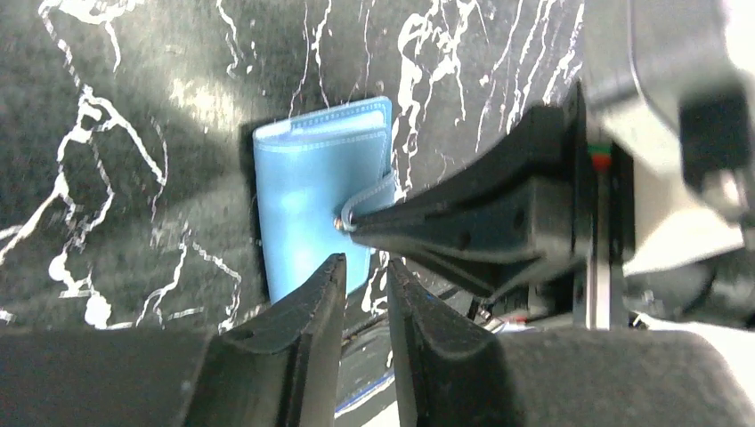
The wallet seen at (x=326, y=180) sits on which side of the fingers, left or right?
left
what depth is the wallet seen at (x=326, y=180) at
Give it in meters.
0.189
